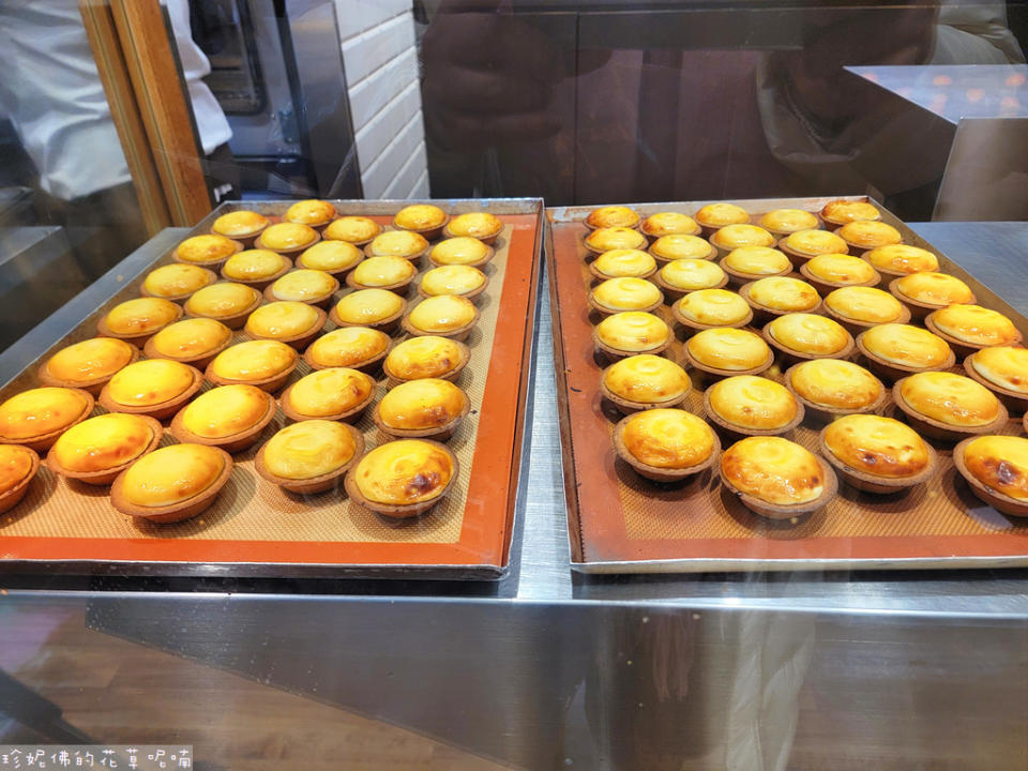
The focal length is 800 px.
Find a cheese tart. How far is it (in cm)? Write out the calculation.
Pixel: (171, 483)
Edges: (111, 503), (231, 463)
Span in the image = sqrt((231 - 111)^2 + (503 - 463)^2) = 126 px
Physical span: about 7.1 cm
Depth = focal length * physical span / span in the image = 800 * 7.1 / 126 = 45.1 cm
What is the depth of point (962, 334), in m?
0.55
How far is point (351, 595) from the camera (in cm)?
40.9
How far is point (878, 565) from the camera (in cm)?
41.1
